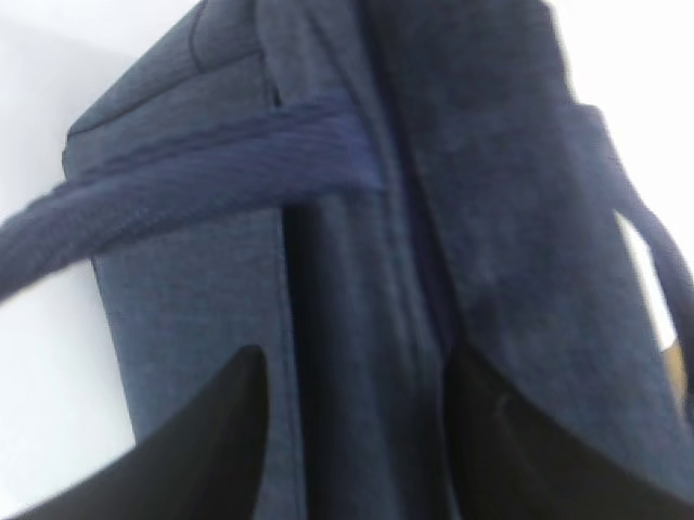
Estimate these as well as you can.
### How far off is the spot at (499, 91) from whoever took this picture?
Maybe 11 cm.

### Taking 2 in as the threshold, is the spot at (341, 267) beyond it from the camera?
yes

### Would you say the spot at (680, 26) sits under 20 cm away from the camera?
no

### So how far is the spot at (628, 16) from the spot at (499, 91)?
Roughly 40 cm in a straight line.

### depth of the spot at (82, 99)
Maybe 26 cm.

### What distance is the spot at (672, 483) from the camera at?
11 cm from the camera.

